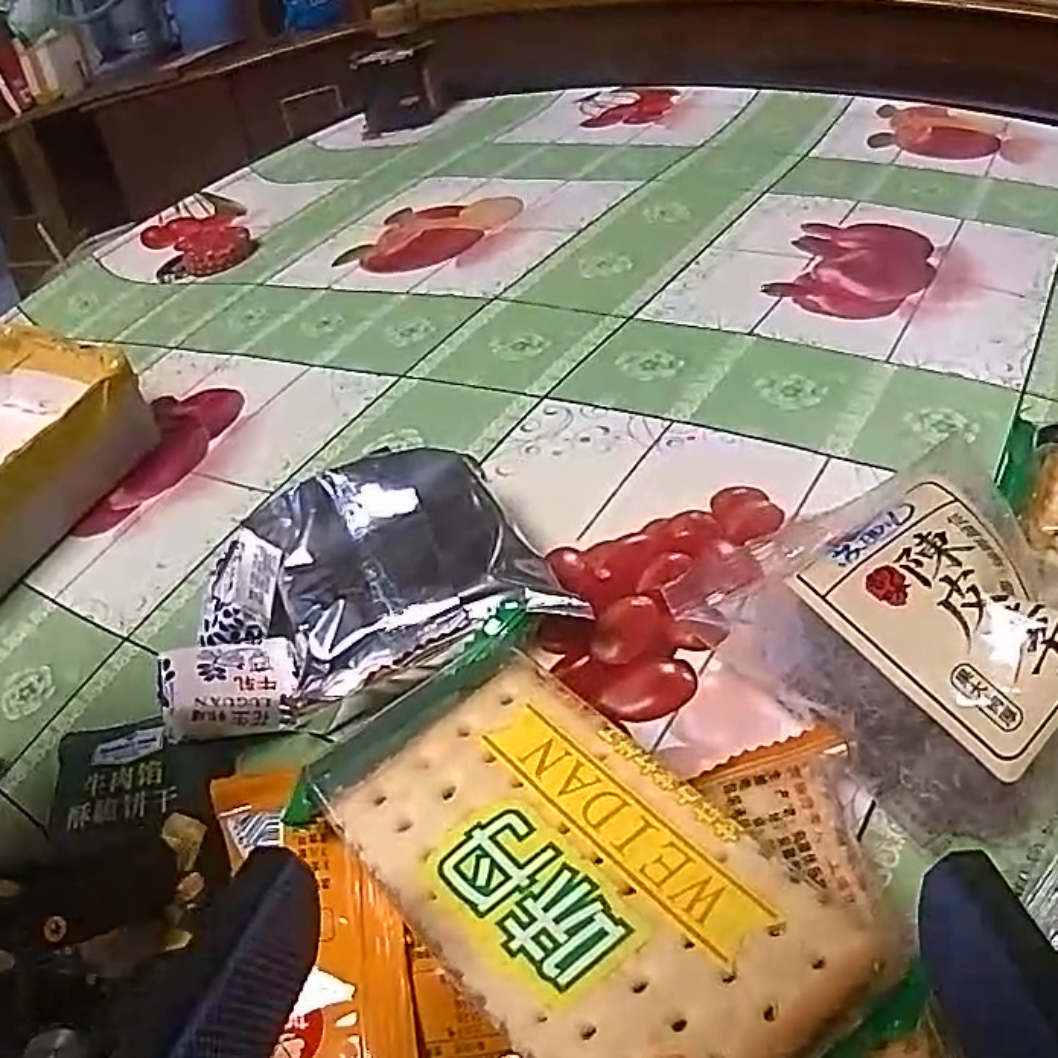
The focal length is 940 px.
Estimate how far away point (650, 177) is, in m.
0.436
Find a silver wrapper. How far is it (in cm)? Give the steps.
Location: (399, 554)
Opposite edges: (275, 613), (509, 521)
Size in the image = sqrt((509 - 275)**2 + (613 - 521)**2) = 251 px
True size ~ 6.1 cm
Depth = focal length * true size / size in the image = 940 * 6.1 / 251 = 22.8 cm
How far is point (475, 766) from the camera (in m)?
0.150
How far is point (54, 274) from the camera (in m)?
1.780
